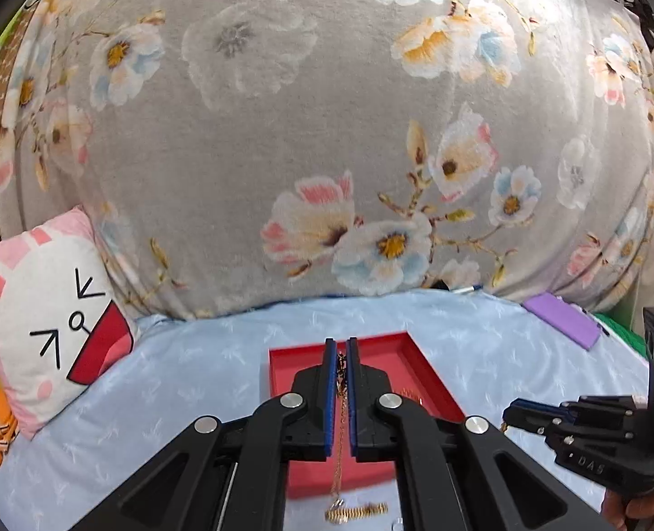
1. Which one's further back, the spot at <412, 158> or the spot at <179, 383>?
The spot at <412, 158>.
2. What's the as-the-crow-flies distance from the spot at <472, 66> to the spot at <412, 158>, in centimeters? A rough figure will do.
Approximately 23 cm.
3. The spot at <179, 383> is how far from the spot at <293, 498>, in centimeters? A rough figure will do.
Approximately 27 cm.
4. Say whether the spot at <503, 390> sits closer to the lens than the spot at <293, 498> does.
No.
5. Let me know the depth of the spot at <457, 359>. (in centimeters) A rough figure will do.
Approximately 46 cm.
